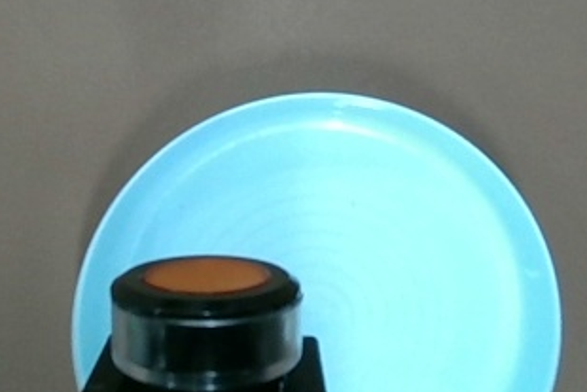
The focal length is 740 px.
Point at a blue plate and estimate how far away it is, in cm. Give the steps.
Pixel: (413, 249)
Endpoints: (106, 214), (560, 314)
Size in pixels = √((560 − 106)² + (314 − 214)²) = 465 px
Physical size ≈ 17.8 cm
Distance = focal length × physical size / size in pixels = 740 × 17.8 / 465 = 28.3 cm
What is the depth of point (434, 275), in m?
0.292
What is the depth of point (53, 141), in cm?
29.0
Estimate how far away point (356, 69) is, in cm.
29.1
